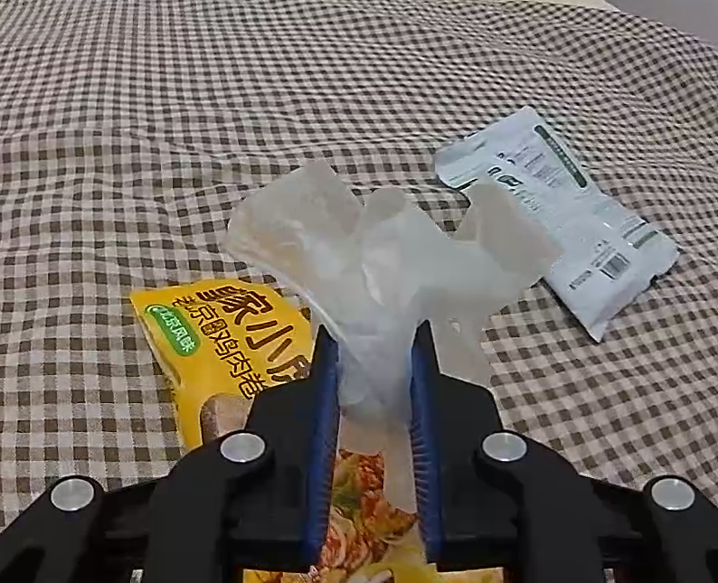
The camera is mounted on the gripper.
| viewer distance to the yellow snack packet seen at x=349, y=554 | 0.182 m |
| estimated depth of point x=49, y=262 | 0.258 m |
| line length point x=381, y=563 to the yellow snack packet seen at x=349, y=554 | 0.012 m |
| point x=505, y=497 camera depth | 0.075 m |
| point x=135, y=182 observed depth | 0.314 m |
